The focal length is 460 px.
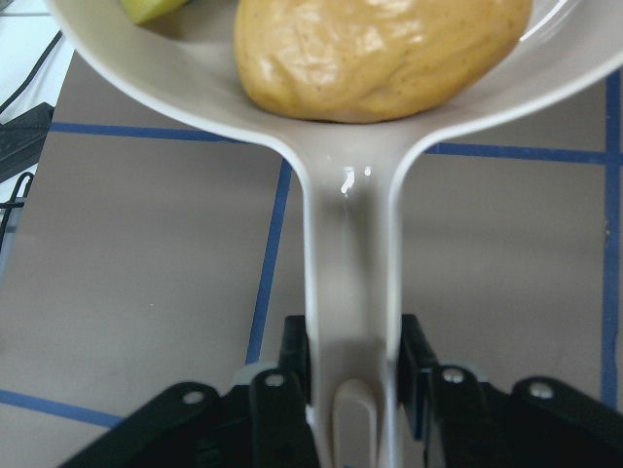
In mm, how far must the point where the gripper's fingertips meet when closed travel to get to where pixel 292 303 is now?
182

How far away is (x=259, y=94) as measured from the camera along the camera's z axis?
0.518 ft

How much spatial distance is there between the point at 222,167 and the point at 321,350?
0.874 ft

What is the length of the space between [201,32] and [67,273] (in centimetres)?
28.1

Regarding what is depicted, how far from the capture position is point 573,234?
1.034 feet

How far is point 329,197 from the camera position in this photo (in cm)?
14.8

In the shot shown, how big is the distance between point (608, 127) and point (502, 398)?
299 millimetres

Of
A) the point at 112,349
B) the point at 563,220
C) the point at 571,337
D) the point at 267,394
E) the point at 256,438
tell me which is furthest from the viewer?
the point at 112,349

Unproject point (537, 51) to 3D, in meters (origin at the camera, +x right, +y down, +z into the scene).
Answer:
(0.080, -0.066, 0.166)

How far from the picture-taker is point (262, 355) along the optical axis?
332 millimetres

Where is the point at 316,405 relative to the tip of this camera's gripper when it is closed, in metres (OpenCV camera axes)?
(-0.012, 0.016, -0.016)

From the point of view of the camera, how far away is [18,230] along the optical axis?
40.2 centimetres

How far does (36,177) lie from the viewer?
41.4cm

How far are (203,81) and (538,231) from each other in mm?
252

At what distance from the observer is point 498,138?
1.119 ft

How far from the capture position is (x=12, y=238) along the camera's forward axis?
1.333ft

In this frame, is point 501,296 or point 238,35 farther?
point 501,296

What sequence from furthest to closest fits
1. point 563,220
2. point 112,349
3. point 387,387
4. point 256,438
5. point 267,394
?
point 112,349 > point 563,220 > point 387,387 > point 267,394 > point 256,438

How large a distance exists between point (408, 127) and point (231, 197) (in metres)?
0.242

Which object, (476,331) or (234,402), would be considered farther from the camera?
(476,331)

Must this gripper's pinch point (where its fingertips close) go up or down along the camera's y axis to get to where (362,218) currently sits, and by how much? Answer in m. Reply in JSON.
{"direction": "up", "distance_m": 0.043}

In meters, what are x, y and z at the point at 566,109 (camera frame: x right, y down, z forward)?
(0.183, -0.091, 0.337)

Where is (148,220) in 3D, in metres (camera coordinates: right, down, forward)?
(-0.142, -0.010, 0.379)

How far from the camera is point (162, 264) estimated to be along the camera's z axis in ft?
1.201

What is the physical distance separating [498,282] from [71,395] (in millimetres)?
331

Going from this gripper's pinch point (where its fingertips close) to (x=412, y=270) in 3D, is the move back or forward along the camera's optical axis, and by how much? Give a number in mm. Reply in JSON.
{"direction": "forward", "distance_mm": 169}

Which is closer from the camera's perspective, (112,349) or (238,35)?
(238,35)
